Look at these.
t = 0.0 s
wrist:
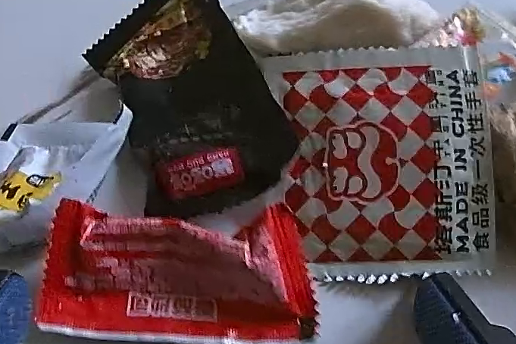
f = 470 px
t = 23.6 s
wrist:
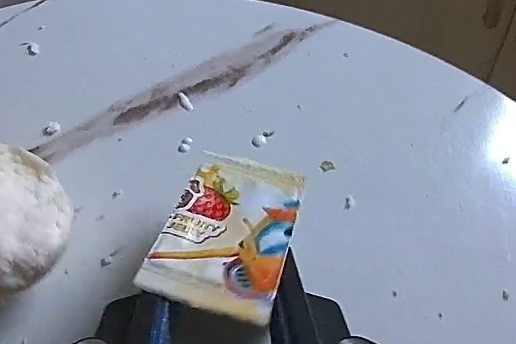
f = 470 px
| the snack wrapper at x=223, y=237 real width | 3 centimetres. |
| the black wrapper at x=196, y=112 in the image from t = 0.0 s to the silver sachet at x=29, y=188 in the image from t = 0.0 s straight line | 6 centimetres. |
